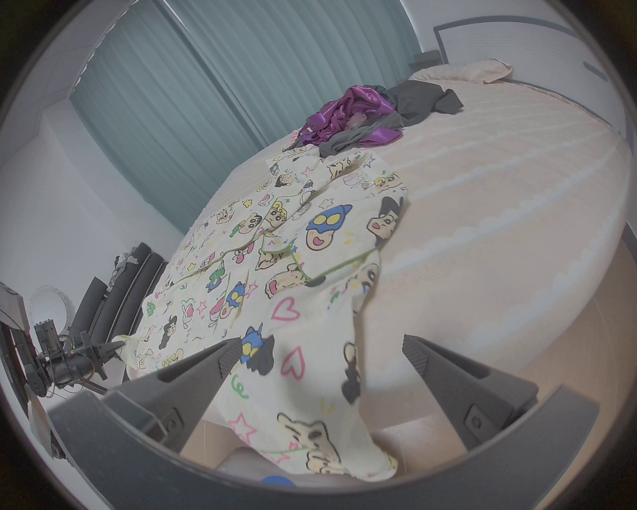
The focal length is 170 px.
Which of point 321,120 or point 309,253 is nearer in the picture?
point 309,253

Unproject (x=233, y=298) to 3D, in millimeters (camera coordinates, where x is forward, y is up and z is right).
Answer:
(199, -54, -106)

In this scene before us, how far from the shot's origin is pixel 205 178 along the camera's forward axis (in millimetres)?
1587

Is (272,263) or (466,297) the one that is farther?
(272,263)

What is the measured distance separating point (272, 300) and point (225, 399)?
0.10 m

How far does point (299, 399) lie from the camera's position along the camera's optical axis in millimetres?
90

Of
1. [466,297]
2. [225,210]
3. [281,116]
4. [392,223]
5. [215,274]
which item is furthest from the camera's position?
[281,116]

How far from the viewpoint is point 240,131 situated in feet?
4.24

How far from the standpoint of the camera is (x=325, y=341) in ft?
0.35

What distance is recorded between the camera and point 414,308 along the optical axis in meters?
0.11

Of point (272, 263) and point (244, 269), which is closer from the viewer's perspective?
point (272, 263)

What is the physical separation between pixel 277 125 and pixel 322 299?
169.8 cm

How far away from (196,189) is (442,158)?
87.89 inches

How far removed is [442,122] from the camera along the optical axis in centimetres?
26.5

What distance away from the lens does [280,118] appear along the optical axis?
4.104 ft

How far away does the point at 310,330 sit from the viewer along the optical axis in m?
0.12

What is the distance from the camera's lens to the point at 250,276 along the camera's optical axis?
0.688ft

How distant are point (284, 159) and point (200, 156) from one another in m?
1.67

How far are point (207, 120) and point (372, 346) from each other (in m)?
1.97

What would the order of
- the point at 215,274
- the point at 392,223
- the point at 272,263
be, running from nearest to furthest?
the point at 392,223
the point at 272,263
the point at 215,274

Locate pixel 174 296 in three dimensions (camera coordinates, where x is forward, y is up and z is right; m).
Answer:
(0.284, -0.085, -0.293)

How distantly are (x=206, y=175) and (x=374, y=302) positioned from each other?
2.10m

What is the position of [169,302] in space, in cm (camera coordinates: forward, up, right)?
(28.8, -10.0, -31.7)
